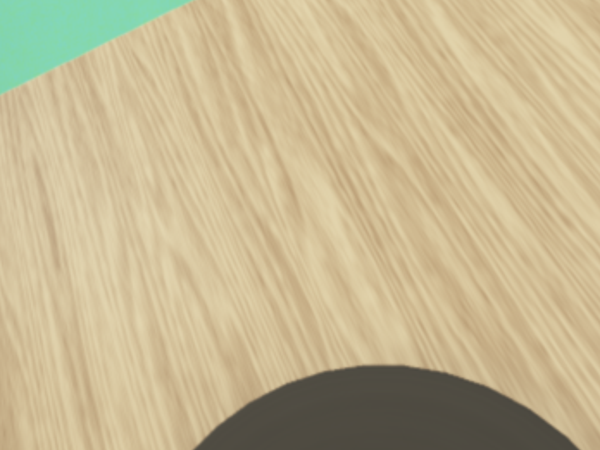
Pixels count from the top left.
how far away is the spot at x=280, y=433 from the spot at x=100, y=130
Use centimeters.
31.7 cm
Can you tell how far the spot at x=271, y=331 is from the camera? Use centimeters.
46.0 cm
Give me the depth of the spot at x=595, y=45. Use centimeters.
52.4 cm
